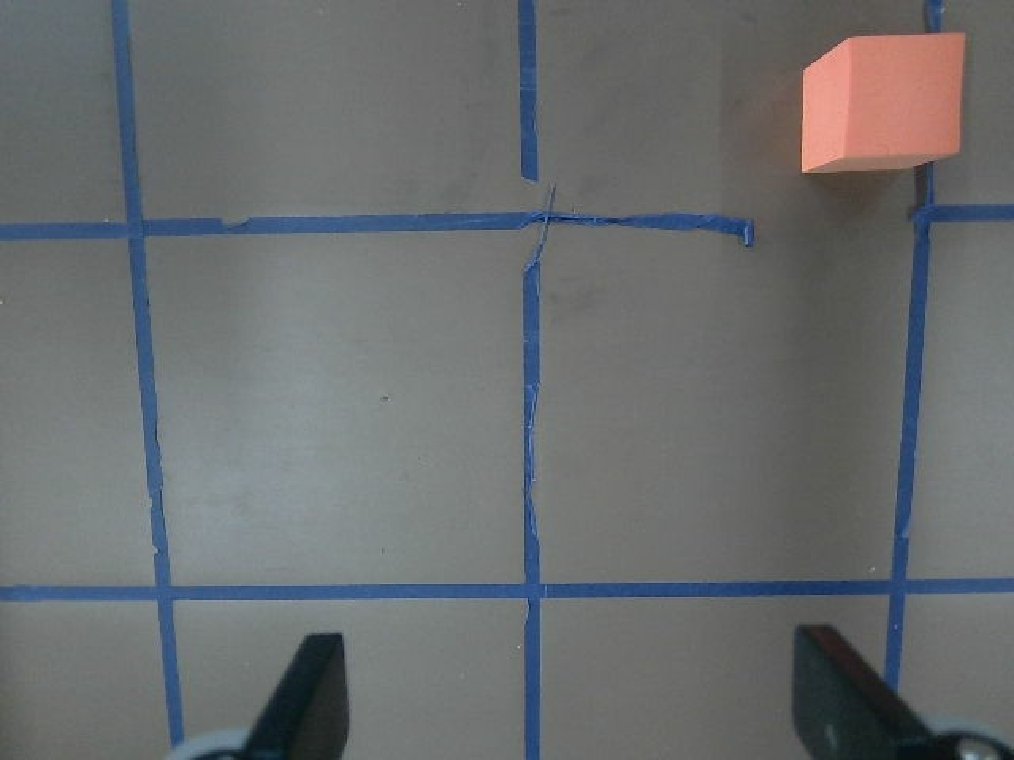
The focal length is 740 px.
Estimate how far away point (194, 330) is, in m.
0.465
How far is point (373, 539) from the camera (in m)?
0.483
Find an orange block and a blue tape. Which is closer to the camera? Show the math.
Orange block: pixel (881, 98), depth ≈ 38.1 cm
Blue tape: pixel (529, 48), depth ≈ 43.6 cm
Depths: 38.1 < 43.6
Answer: orange block
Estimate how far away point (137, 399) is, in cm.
47.2
